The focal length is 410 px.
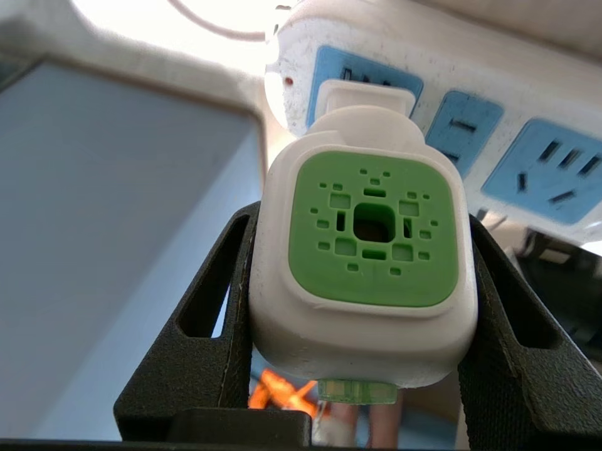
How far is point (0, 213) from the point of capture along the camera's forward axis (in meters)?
1.054

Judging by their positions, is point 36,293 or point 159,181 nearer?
point 36,293

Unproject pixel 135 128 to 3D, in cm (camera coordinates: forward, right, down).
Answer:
(125.8, -49.1, -28.9)

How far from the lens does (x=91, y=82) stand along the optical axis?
4.556 ft

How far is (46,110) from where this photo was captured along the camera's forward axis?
4.258 feet

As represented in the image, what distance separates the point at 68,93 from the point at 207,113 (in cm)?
45.6

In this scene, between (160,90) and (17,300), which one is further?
(160,90)

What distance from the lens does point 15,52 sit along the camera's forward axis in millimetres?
1440

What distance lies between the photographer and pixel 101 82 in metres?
1.391

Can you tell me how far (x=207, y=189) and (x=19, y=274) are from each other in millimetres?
470

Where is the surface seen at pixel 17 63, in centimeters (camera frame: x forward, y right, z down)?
(147.3, -97.7, -56.1)

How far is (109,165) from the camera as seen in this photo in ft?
3.822

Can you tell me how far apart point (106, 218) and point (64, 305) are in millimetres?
242

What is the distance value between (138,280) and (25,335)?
239 mm

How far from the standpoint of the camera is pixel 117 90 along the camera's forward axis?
4.492ft

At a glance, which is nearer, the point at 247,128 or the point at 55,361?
the point at 55,361

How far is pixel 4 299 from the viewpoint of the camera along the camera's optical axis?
912mm

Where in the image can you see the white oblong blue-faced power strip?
(505, 134)
